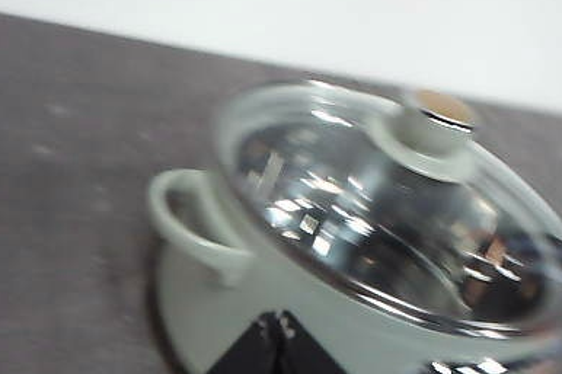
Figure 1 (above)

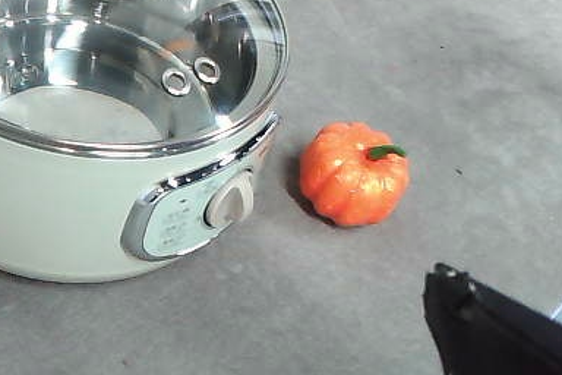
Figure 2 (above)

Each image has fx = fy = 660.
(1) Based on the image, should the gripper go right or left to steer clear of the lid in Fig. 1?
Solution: left
